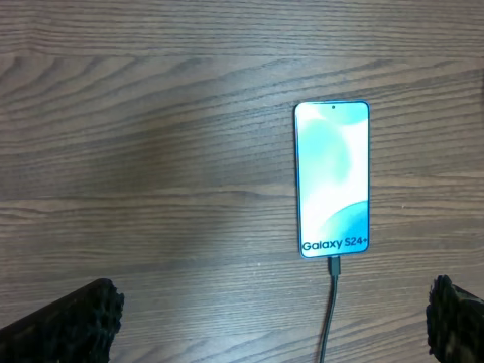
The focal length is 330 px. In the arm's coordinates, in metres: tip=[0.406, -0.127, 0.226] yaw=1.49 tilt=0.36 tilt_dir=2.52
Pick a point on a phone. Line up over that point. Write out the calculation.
Phone: at (332, 121)
Where the gripper would land: (232, 181)
Error right in the image: about 0.097 m
Error up in the image: about 0.059 m
Image right, in the arm's axes = (cos(yaw), sin(yaw)) = (cos(1.49), sin(1.49)) = (0.081, 0.997)
Image up, in the arm's axes = (-sin(yaw), cos(yaw)) = (-0.997, 0.081)
Move = error right * image right + error up * image up = 0.097 * (0.081, 0.997) + 0.059 * (-0.997, 0.081) = (-0.051, 0.101) m
Target = tip + move = (0.406, -0.127) + (-0.051, 0.101) = (0.355, -0.026) m
Distance to move = sqrt((-0.051)^2 + 0.101^2) = 0.113 m
Lined up before the move (within 0.02 m)? 0.113 >= 0.02, so no
